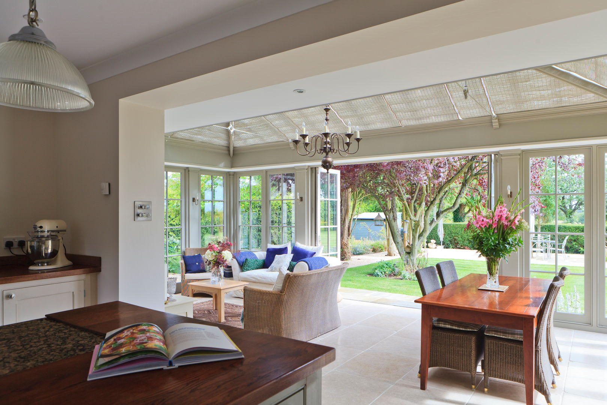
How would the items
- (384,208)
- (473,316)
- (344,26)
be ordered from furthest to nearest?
(384,208), (473,316), (344,26)

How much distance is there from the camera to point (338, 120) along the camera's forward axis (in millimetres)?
5793

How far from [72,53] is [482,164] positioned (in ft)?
24.0

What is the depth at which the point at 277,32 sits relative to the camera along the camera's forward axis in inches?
83.4

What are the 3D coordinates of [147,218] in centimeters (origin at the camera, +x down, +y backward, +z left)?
(13, -308, 123)

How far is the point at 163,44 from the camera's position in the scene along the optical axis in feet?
8.66

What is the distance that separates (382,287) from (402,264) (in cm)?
142

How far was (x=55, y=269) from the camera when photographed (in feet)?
9.84

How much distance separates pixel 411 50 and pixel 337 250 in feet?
16.7

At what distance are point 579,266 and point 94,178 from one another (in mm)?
5218

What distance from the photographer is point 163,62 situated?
267cm

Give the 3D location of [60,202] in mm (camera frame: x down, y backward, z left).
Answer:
(2, -3424, 2120)

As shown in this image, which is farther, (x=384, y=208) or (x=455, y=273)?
(x=384, y=208)

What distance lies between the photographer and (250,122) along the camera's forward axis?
656 centimetres

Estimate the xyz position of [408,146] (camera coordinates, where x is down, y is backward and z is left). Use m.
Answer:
(-0.75, -5.30, -1.42)

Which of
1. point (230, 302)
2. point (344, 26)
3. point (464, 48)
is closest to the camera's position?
point (344, 26)

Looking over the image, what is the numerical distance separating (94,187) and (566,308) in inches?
206

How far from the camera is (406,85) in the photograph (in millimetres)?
3020

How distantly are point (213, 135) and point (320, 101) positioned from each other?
3841mm

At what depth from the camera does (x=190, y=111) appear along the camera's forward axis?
3.72 meters

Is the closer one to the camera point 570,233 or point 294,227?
point 570,233

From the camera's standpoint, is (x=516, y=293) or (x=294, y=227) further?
(x=294, y=227)

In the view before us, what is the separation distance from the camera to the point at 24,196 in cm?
327
